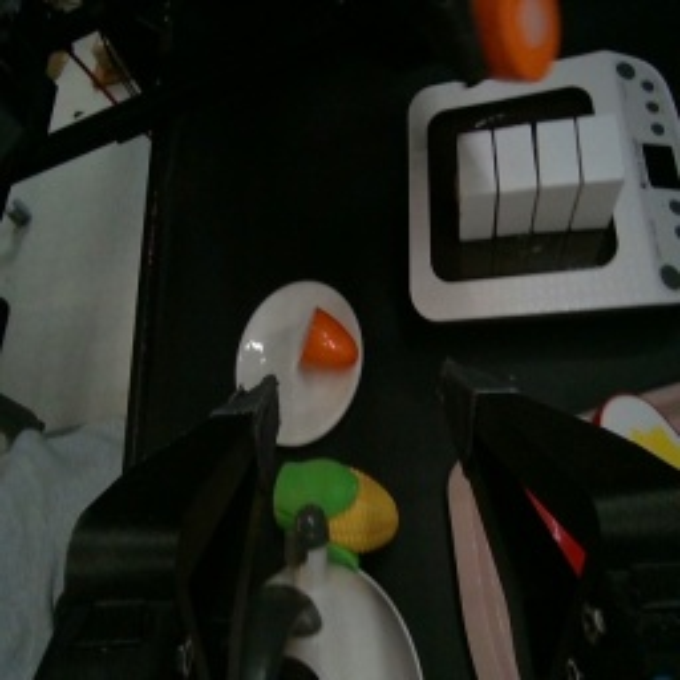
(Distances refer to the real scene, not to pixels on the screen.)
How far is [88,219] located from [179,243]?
138.6 centimetres

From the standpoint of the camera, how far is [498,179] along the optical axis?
248 millimetres

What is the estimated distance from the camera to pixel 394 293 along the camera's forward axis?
31.6 centimetres

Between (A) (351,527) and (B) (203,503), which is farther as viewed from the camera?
(A) (351,527)

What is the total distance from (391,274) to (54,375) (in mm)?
1359

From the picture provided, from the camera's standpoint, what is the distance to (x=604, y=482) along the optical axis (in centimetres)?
7.5

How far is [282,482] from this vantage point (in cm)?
26.3

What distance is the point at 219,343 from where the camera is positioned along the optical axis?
0.339 metres

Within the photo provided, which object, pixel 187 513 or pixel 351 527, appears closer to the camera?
pixel 187 513

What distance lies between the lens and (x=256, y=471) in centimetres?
12.0

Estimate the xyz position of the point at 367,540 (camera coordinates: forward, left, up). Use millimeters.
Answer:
(245, -15, -89)

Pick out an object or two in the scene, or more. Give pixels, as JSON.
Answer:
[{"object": "small white plate", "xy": [277, 365]}]

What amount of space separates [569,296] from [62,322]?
1.539 m

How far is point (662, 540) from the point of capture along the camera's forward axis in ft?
0.232

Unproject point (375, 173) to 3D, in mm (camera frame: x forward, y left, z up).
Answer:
(355, -29, 105)

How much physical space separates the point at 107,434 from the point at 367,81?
0.538 meters

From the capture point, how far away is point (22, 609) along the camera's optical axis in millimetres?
464

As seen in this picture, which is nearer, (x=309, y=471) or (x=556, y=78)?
(x=309, y=471)
